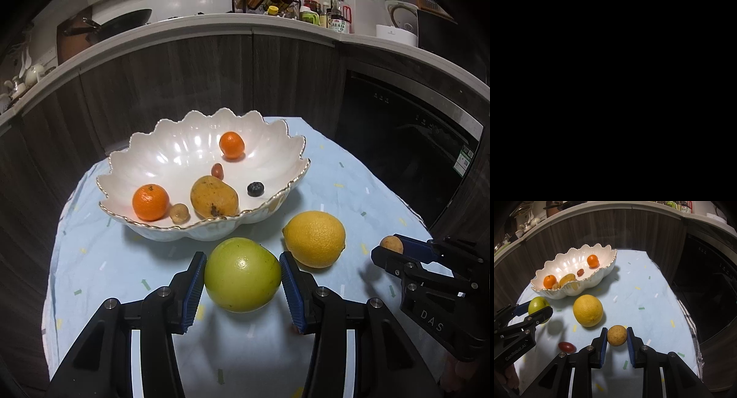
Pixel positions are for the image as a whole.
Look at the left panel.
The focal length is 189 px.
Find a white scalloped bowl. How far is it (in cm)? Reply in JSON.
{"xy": [153, 228], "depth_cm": 13.8}
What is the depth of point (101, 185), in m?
0.186
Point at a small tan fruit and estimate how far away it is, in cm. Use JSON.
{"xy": [179, 212], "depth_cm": 20.7}
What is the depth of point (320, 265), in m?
0.158
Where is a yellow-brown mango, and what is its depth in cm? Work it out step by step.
Location: (213, 199)
Edge pixels: (189, 198), (237, 194)
Size in the image = sqrt((237 - 189)^2 + (198 - 194)^2) = 48 px
True size: about 5.4 cm
Distance from the camera = focal length * true size / size in the image = 189 * 5.4 / 48 = 21.3 cm
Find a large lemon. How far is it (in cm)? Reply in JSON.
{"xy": [314, 238], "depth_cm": 15.3}
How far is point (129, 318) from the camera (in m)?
0.059
